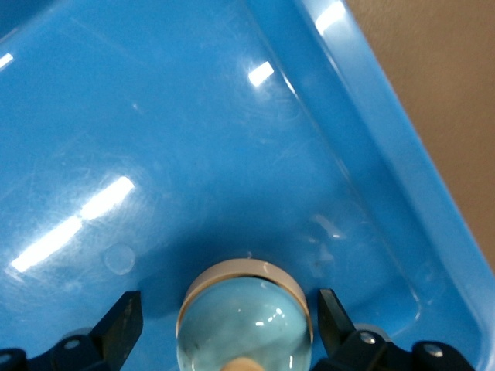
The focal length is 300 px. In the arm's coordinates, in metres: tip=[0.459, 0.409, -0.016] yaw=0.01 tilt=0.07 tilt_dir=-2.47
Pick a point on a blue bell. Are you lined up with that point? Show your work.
Blue bell: at (246, 325)
Spot straight below the gripper: (229, 295)
Error right in the picture ≈ 0.011 m
Error up in the picture ≈ 0.011 m, ignoring height (the point only appears below the landing spot because of the viewpoint)
Picture right, in the arm's axes = (cos(yaw), sin(yaw)) = (cos(0.01), sin(0.01)) = (1.000, 0.010)
Picture up, in the arm's axes = (-sin(yaw), cos(yaw)) = (-0.010, 1.000)
Move = error right × picture right + error up × picture up = 0.011 × (1.000, 0.010) + 0.011 × (-0.010, 1.000) = (0.011, 0.011) m
New position = tip + move = (0.459, 0.409) + (0.011, 0.011) = (0.470, 0.420) m
Distance to move = √(0.011² + 0.011²) = 0.016 m
Lined up (within 0.02 m)? 0.016 < 0.02, so yes
